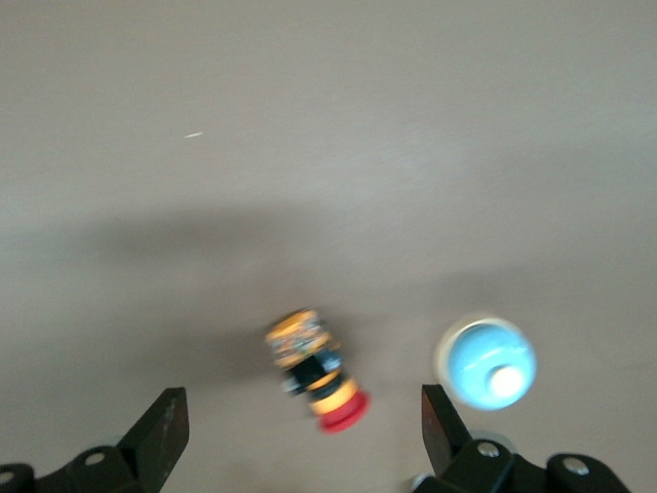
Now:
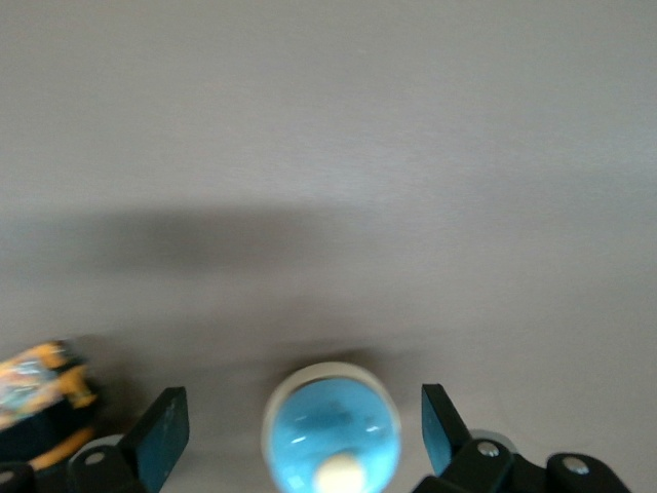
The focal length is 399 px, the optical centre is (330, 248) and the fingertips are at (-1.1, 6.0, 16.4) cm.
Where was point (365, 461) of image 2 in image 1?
[517, 371]
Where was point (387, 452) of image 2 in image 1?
[529, 365]
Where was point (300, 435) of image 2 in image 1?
[470, 362]
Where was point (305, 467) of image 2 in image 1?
[479, 380]
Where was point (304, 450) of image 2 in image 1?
[475, 371]
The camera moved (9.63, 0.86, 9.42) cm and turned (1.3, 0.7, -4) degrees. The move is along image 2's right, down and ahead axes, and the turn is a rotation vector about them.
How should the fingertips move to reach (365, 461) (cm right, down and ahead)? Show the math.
Match in image 1: (517, 371)
Lens distortion: small
Without the rotation = (517, 371) rotated by (-1.3, -0.7, 4) degrees = (503, 393)
Shift in x = 503 − 365 = 138 px
Pixels from centre = 503 − 330 = 173 px
Depth = (focal length × move right − pixels from centre × move ahead) / shift = (399 × 9.63 − 173 × 9.42) / 138 = (3842.37 − 1629.66) / 138 = 2212.71 / 138 = 16.0 cm
Right of the camera ≈ 1.4 cm
Down from the camera ≈ 8.7 cm
From the fingertips = (right, down, depth) − fingertips = (1.4, 8.7, 16.0) − (-1.1, 6.0, 16.4) = (2.5, 2.7, -0.4) cm
Between the fingers? no
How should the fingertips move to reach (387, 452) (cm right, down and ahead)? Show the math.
Match in image 1: (529, 365)
Lens distortion: small
Without the rotation = (529, 365) rotated by (-1.3, -0.7, 4) degrees = (515, 388)
Shift in x = 515 − 387 = 128 px
Pixels from centre = 515 − 330 = 185 px
Depth = (focal length × move right − pixels from centre × move ahead) / shift = (399 × 9.63 − 185 × 9.42) / 128 = (3842.37 − 1742.7) / 128 = 2099.67 / 128 = 16.4 cm
Right of the camera = (x − centre x) × depth / focal length = (387 − 330) × 16.4 / 399 = 2.3 cm
Down from the camera = (y − centre y) × depth / focal length = (452 − 248) × 16.4 / 399 = 8.4 cm
From the fingertips = (right, down, depth) − fingertips = (2.3, 8.4, 16.4) − (-1.1, 6.0, 16.4) = (3.4, 2.4, 0.0) cm
Between the fingers? no
